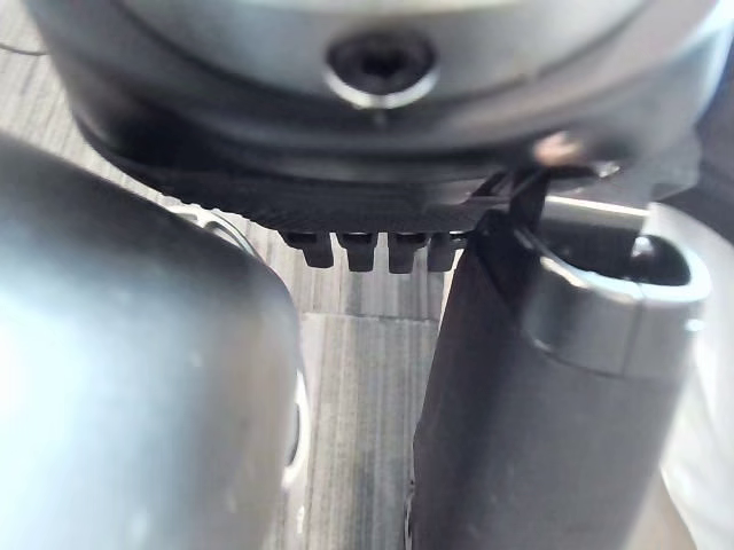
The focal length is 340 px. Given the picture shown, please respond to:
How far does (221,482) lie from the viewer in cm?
6.4

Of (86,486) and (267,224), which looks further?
(267,224)

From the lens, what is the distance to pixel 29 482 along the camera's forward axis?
44 mm

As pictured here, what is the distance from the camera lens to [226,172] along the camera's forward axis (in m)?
0.056

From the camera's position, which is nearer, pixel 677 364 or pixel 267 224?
pixel 677 364

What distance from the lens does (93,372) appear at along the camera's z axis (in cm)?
4.7

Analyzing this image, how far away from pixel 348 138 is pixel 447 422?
0.177 ft

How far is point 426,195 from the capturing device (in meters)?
0.061

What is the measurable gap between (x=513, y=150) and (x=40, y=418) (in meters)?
0.073

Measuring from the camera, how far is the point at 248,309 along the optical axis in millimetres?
79

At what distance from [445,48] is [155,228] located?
67 millimetres

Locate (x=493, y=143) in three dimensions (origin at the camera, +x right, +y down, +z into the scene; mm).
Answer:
(16, -21, 48)

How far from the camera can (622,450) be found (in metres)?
0.052

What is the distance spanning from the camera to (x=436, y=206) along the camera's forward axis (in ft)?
0.222

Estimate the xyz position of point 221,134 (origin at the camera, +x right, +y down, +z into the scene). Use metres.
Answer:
(-0.023, -0.023, 0.050)

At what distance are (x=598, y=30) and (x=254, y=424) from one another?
92 mm

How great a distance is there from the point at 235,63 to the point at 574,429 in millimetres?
68

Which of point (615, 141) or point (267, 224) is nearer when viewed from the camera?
point (615, 141)

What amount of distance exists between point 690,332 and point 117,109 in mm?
87

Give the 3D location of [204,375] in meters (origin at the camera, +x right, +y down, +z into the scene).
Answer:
(-0.033, 0.015, 0.065)

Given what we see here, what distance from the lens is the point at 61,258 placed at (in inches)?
1.98
